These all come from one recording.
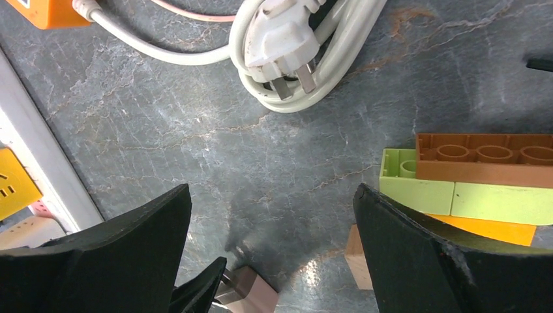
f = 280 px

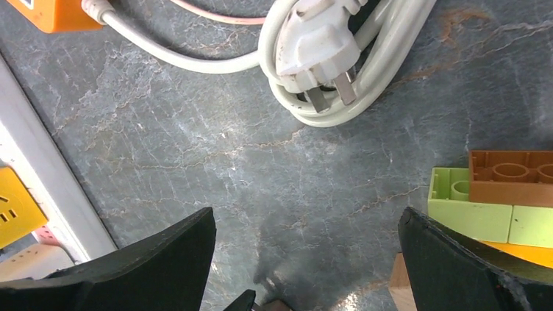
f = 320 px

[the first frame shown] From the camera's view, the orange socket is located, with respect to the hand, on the left.
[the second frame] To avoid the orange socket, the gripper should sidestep right.
